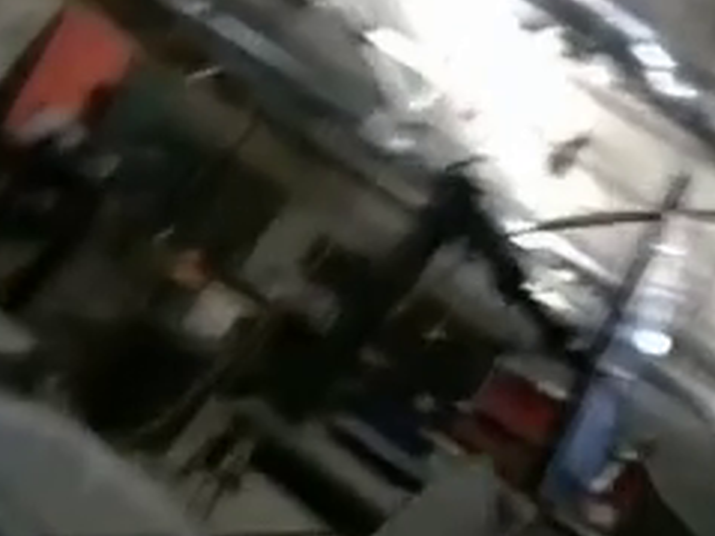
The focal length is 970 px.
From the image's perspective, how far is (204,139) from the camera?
11.981ft

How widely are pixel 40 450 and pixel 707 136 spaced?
355.7 centimetres

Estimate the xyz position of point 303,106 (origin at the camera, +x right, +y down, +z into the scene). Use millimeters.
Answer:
(-203, -647, 4021)

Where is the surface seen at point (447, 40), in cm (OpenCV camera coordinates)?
(36.9, -90.3, 391.1)

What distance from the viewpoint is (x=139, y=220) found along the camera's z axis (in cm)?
346.0

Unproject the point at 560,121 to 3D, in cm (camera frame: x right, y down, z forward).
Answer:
(82.6, -58.8, 387.8)

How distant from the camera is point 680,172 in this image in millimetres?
3804

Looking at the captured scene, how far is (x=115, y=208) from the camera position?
3.432m

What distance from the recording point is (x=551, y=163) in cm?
394.6

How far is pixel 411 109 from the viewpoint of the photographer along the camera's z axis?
4.045 metres

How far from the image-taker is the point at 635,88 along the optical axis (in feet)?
12.031

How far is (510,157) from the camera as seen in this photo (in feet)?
13.224

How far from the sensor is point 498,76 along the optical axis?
153.05 inches

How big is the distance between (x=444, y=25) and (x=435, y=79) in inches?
9.83
